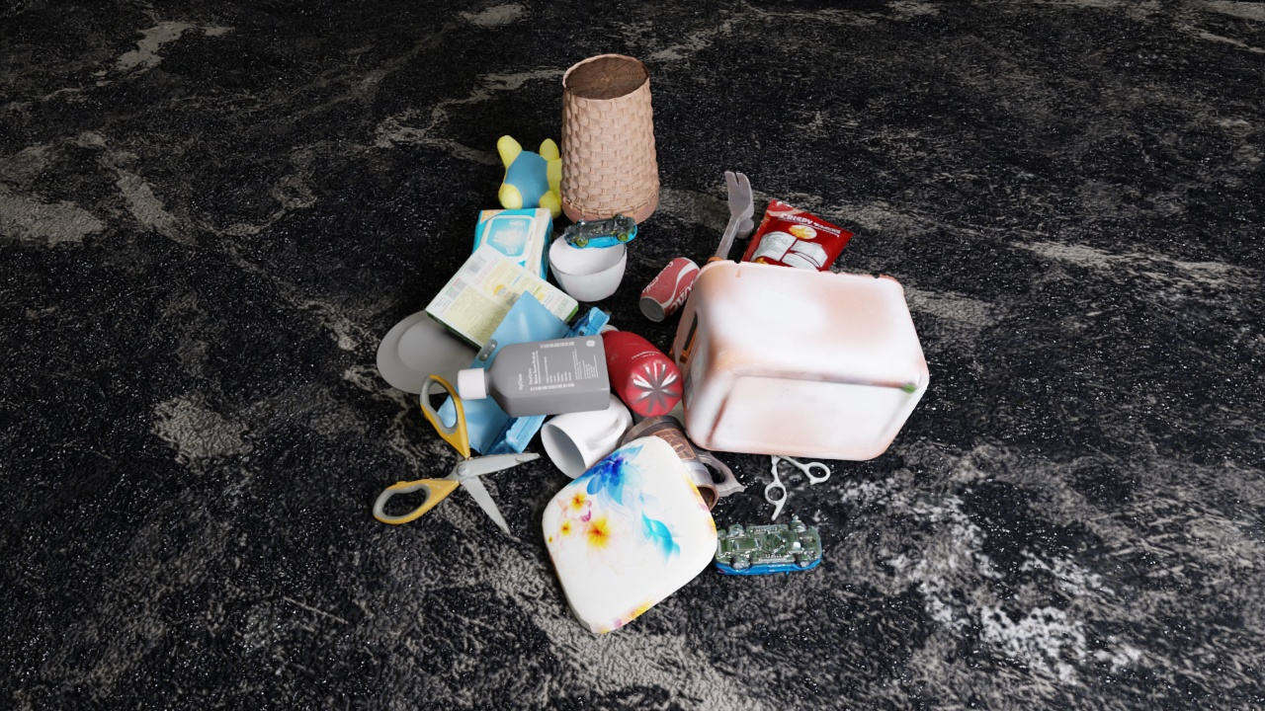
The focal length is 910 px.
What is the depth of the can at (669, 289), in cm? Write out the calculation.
Edges: (696, 263), (644, 316)
Physical span parallel to the image plane ≈ 10.5 cm
Span in pixels = √((696 - 644)² + (316 - 263)²) = 74 px
Distance = focal length · physical span / span in pixels = 910 · 10.5 / 74 = 129.1 cm
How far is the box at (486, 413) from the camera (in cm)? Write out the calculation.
Edges: (594, 307), (488, 454)
Physical span parallel to the image plane ≈ 22.9 cm
Span in pixels = √((594 - 488)² + (454 - 307)²) = 181 px
Distance = focal length · physical span / span in pixels = 910 · 22.9 / 181 = 115.1 cm
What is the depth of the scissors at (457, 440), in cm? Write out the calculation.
Edges: (443, 377), (384, 523)
Physical span parallel to the image plane ≈ 18.6 cm
Span in pixels = √((443 - 384)² + (523 - 377)²) = 157 px
Distance = focal length · physical span / span in pixels = 910 · 18.6 / 157 = 107.8 cm
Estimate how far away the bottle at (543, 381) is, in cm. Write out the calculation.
Edges: (457, 389), (608, 373)
Physical span parallel to the image plane ≈ 18.0 cm
Span in pixels = √((608 - 457)² + (389 - 373)²) = 152 px
Distance = focal length · physical span / span in pixels = 910 · 18.0 / 152 = 107.8 cm
